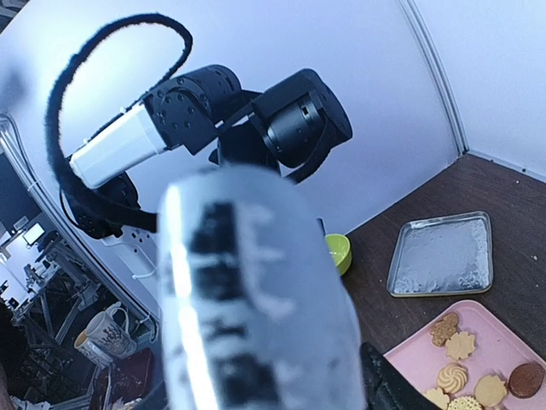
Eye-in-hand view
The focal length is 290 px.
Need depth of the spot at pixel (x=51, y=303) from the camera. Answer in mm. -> 2832 mm
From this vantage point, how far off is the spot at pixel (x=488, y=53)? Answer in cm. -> 42.6 cm
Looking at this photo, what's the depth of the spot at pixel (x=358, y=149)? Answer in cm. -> 66.1 cm
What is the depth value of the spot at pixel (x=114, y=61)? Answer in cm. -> 50.7 cm
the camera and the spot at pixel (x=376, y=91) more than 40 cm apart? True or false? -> True
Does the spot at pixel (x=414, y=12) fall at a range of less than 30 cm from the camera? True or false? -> False
